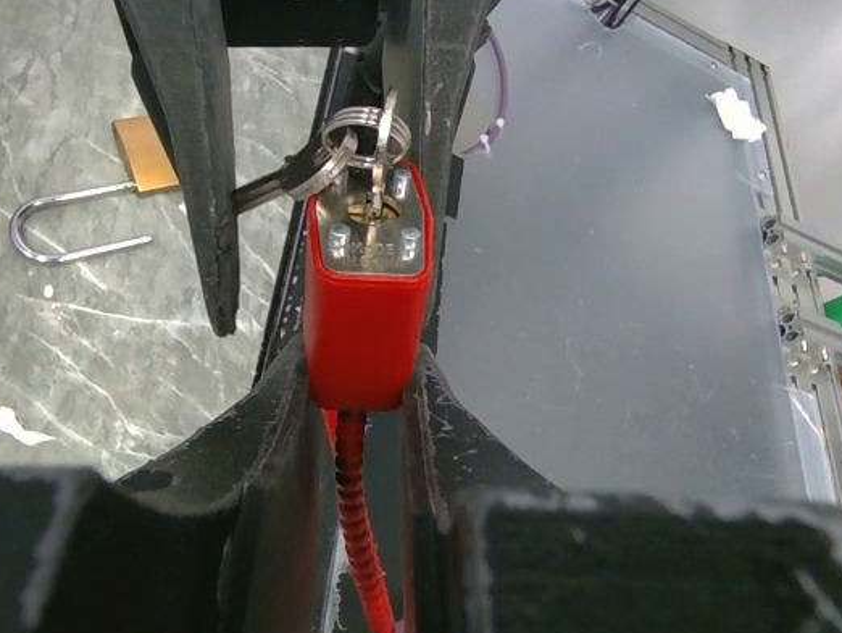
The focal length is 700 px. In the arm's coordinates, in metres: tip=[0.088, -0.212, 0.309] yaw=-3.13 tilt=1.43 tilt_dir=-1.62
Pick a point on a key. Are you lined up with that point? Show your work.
Key: pixel (312, 168)
Where the gripper would land, going straight down: (170, 554)
Error right in the image: about -0.028 m (measured in the arm's xy plane; from this camera angle, the point appears right of the landing spot)
Error up in the image: about 0.007 m
Image right, in the arm's axes = (cos(yaw), sin(yaw)) = (cos(-3.13), sin(-3.13)) = (-1.000, -0.012)
Image up, in the arm's axes = (-sin(yaw), cos(yaw)) = (0.012, -1.000)
Move = error right * image right + error up * image up = -0.028 * (-1.000, -0.012) + 0.007 * (0.012, -1.000) = (0.028, -0.007) m
New position = tip + move = (0.088, -0.212) + (0.028, -0.007) = (0.116, -0.219) m
Length of the move = sqrt(0.028^2 + (-0.007)^2) = 0.029 m
Lined up (within 0.02 m)? 0.029 >= 0.02, so no
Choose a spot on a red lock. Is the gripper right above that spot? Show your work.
Red lock: pixel (368, 265)
Where the gripper would land, going straight down: (170, 554)
Error right in the image: about -0.019 m (measured in the arm's xy plane; from this camera angle, the point appears right of the landing spot)
Error up in the image: about -0.010 m (measured in the arm's xy plane; from this camera angle, the point appears above the landing spot)
Image right, in the arm's axes = (cos(yaw), sin(yaw)) = (cos(-3.13), sin(-3.13)) = (-1.000, -0.012)
Image up, in the arm's axes = (-sin(yaw), cos(yaw)) = (0.012, -1.000)
Move = error right * image right + error up * image up = -0.019 * (-1.000, -0.012) + (-0.010) * (0.012, -1.000) = (0.019, 0.010) m
New position = tip + move = (0.088, -0.212) + (0.019, 0.010) = (0.107, -0.202) m
Length of the move = sqrt(0.019^2 + 0.010^2) = 0.021 m
Lined up (within 0.02 m)? 0.021 >= 0.02, so no
